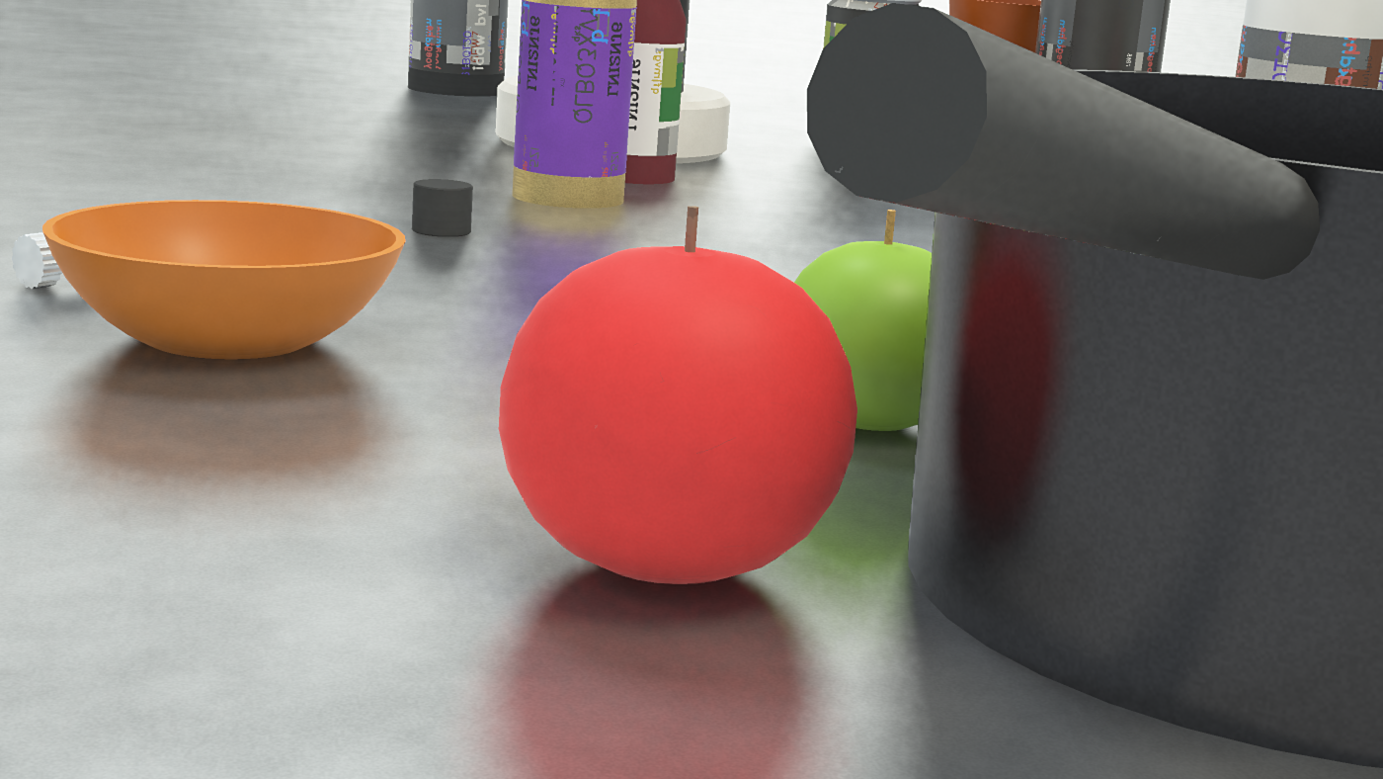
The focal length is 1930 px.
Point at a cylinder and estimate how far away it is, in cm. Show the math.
Position in the image: (442, 208)
Endpoints: (413, 206), (471, 209)
Size in pixels = √((471 − 413)² + (209 − 206)²) = 58 px
Actual size ≈ 2.5 cm
Distance from the camera = focal length × actual size ÷ size in pixels = 1930 × 2.5 ÷ 58 = 83.2 cm
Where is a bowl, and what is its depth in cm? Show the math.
Position in the image: (223, 294)
Endpoints: (66, 279), (385, 279)
Size in pixels = 385 − 66 = 319 px
Actual size ≈ 9.7 cm
Distance from the camera = focal length × actual size ÷ size in pixels = 1930 × 9.7 ÷ 319 = 58.7 cm
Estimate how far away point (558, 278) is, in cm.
76.6
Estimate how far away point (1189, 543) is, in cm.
37.9
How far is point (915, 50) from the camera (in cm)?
21.1
